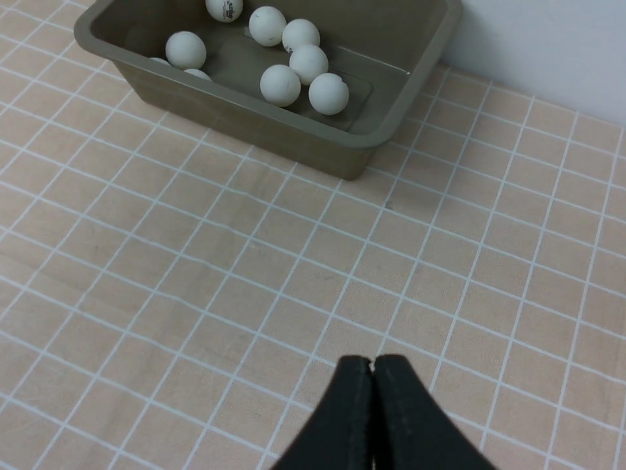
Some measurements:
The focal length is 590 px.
Prompt: Does a 0.02 metres opening suffice to grasp the table tennis ball at pixel (327, 90) across its width? (yes/no)
Response: no

Prompt: What depth would a depth sensor at the camera report for the table tennis ball at pixel (327, 90)? Give it in m. Tell me briefly.
Response: Maybe 0.574 metres.

